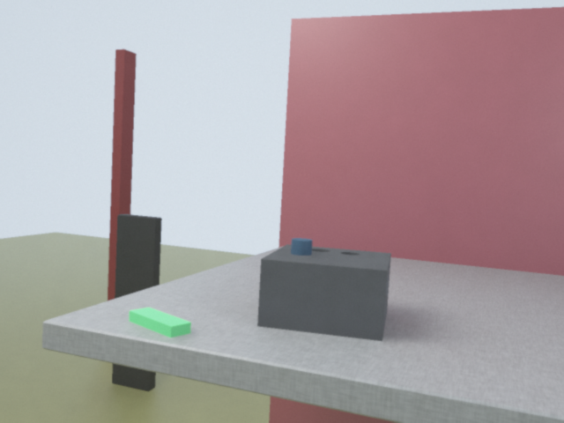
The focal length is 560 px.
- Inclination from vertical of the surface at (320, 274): 0°
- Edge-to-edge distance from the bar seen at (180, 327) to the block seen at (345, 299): 74 mm
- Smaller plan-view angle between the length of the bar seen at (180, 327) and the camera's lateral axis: 42°
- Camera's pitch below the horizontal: 4°
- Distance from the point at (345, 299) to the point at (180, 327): 166 mm
